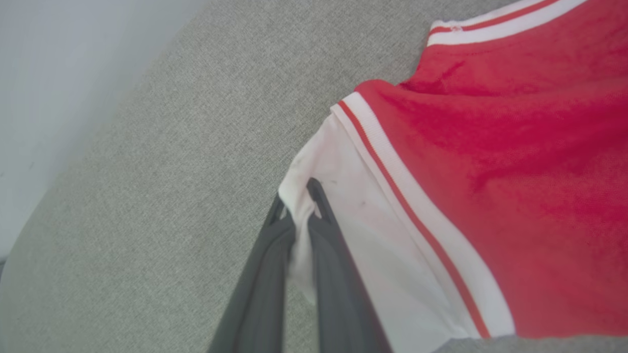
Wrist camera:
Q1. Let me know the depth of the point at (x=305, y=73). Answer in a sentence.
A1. The point at (x=305, y=73) sits about 160 mm away.

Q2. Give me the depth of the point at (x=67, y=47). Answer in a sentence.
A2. The depth is 284 mm.

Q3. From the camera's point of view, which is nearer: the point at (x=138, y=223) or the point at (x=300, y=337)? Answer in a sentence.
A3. That would be the point at (x=300, y=337).

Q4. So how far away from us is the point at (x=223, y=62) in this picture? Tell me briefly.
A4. About 180 mm.

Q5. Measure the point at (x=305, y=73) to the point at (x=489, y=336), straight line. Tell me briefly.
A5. Around 173 mm.

